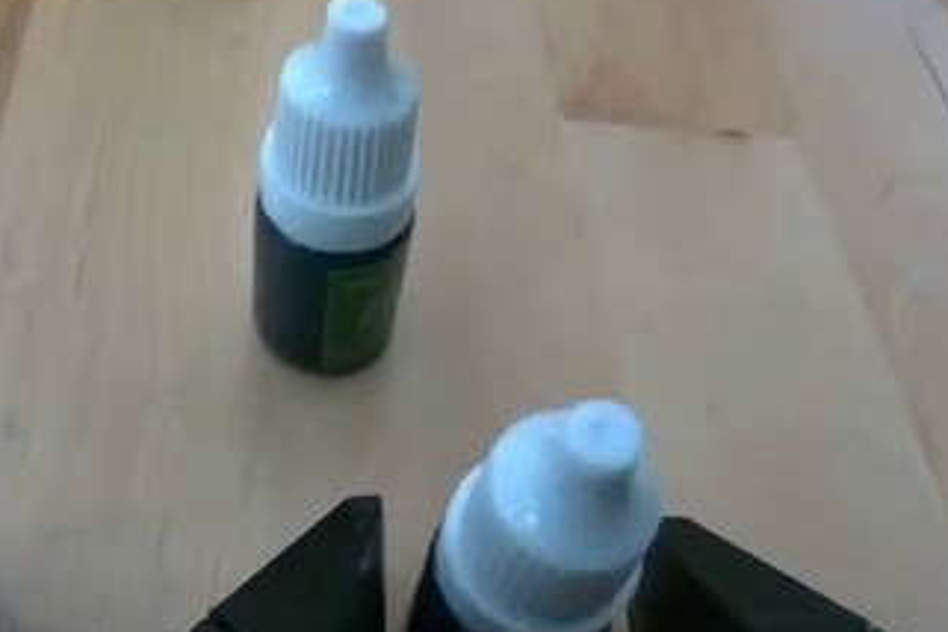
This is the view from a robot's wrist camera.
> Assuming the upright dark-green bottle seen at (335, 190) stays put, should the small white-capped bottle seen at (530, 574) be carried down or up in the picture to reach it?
up
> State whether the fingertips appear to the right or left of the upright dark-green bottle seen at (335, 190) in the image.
right
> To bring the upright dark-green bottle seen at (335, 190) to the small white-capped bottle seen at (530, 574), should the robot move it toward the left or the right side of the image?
right
